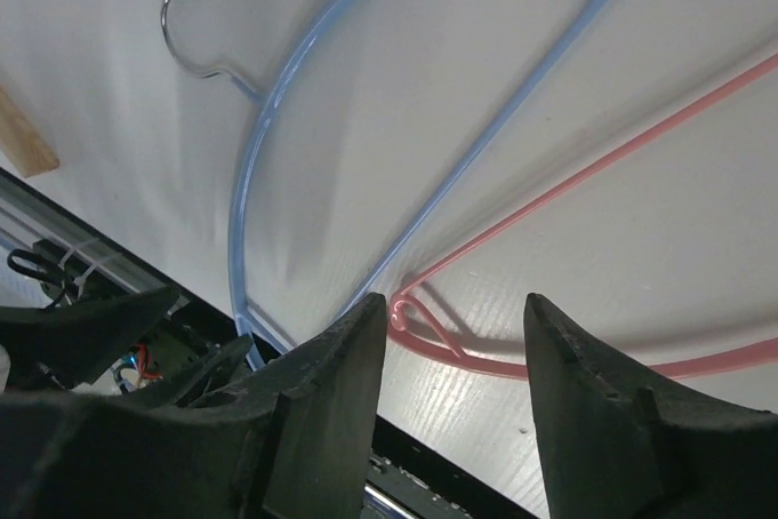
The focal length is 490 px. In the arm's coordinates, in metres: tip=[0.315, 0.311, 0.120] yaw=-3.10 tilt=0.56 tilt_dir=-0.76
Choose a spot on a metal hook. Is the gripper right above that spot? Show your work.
Metal hook: pixel (205, 72)
Spot straight below the gripper: (546, 181)
Gap right in the image ≈ -0.211 m
Gap up in the image ≈ 0.037 m
Image right, in the arm's axes = (cos(yaw), sin(yaw)) = (cos(-3.10), sin(-3.10)) = (-0.999, -0.042)
Image up, in the arm's axes = (-sin(yaw), cos(yaw)) = (0.042, -0.999)
Move = gap right · image right + gap up · image up = -0.211 · (-0.999, -0.042) + 0.037 · (0.042, -0.999) = (0.212, -0.028) m
Target = tip + move = (0.315, 0.311) + (0.212, -0.028) = (0.527, 0.283) m
Distance to move = √(0.212² + (-0.028)²) = 0.214 m
Lined up (within 0.02 m)? 0.214 ≥ 0.02, so no
